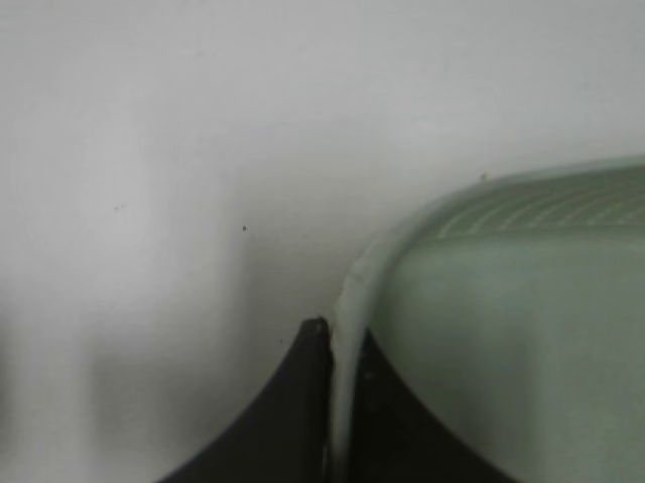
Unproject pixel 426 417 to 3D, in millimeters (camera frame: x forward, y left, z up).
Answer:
(79, -16, -30)

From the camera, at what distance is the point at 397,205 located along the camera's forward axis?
17.8 cm

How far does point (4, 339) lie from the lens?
0.156 metres

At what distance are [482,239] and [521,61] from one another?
0.220 ft

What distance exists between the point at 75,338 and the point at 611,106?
209mm

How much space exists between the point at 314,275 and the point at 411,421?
0.325 feet

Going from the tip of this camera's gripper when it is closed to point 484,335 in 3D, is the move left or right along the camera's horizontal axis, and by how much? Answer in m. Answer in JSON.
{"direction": "right", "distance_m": 0.056}

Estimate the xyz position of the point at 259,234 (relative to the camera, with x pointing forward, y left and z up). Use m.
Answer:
(0.169, 0.022, -0.003)

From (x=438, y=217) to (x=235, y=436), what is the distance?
0.125 metres

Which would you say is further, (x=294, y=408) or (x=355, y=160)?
(x=355, y=160)

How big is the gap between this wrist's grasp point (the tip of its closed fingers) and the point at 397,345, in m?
0.062

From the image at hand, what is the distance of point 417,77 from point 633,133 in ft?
0.297

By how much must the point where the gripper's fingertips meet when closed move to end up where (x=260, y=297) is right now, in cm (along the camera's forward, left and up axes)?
(5.0, 2.4, 0.7)

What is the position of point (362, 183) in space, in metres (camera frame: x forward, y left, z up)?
(0.175, -0.014, 0.015)

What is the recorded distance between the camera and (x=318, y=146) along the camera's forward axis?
171 millimetres

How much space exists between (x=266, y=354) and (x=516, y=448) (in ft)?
0.322

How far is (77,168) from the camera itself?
0.513 feet

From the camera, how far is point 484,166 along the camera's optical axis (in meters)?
0.183

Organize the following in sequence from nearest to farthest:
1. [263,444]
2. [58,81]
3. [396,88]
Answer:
[263,444]
[58,81]
[396,88]

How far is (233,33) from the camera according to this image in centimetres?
16.3

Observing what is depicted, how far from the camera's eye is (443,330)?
0.179 metres

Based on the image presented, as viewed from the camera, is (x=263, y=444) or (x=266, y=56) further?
(x=266, y=56)

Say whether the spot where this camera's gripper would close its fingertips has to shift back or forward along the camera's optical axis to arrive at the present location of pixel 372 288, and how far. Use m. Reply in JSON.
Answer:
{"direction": "forward", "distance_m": 0.053}

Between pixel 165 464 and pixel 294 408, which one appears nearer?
pixel 294 408

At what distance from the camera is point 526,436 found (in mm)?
183

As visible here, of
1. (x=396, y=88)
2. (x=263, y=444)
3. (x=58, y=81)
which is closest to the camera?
(x=263, y=444)

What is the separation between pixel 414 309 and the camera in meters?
0.177
